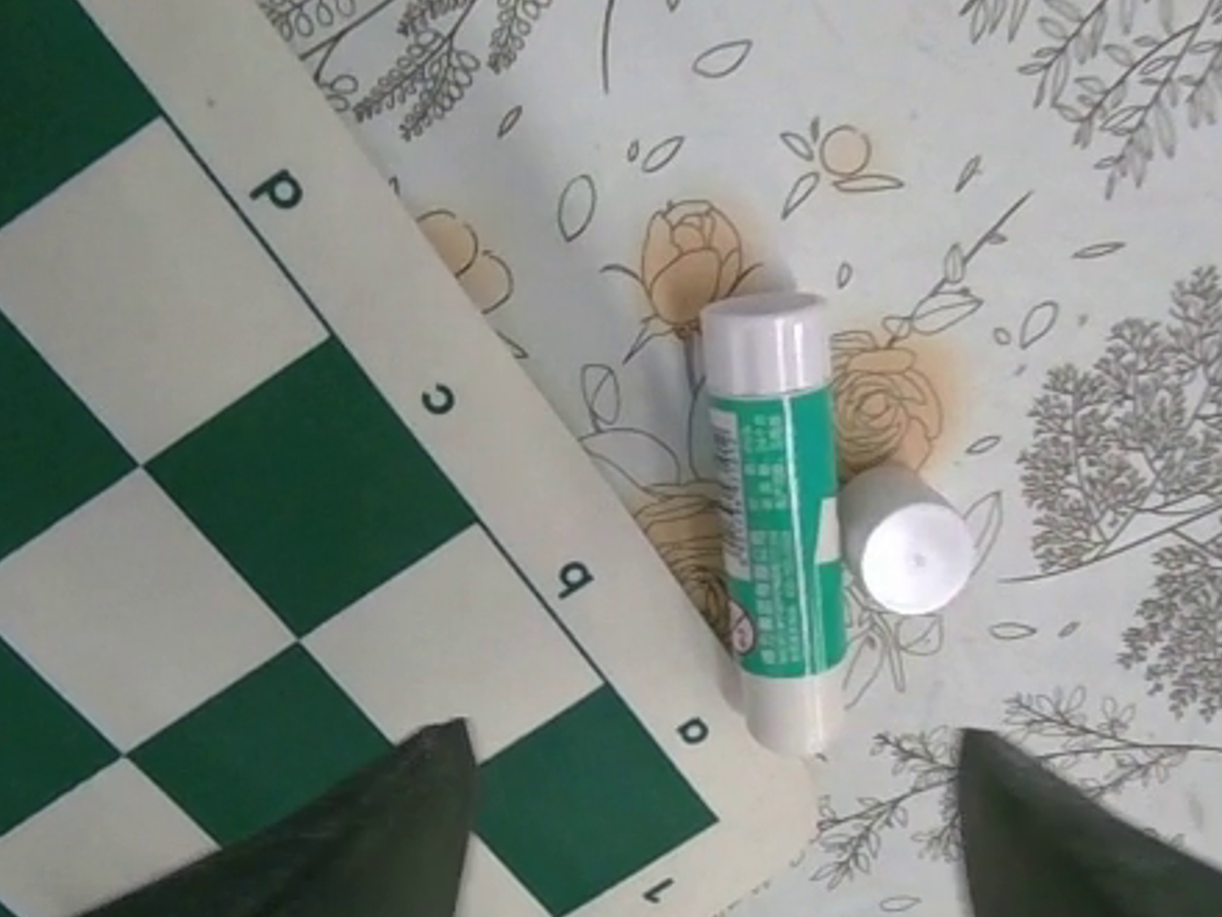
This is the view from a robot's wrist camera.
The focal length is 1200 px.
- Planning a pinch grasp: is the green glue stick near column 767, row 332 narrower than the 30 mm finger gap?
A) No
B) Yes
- B
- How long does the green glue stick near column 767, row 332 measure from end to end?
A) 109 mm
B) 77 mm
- B
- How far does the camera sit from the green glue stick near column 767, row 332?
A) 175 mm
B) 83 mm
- A
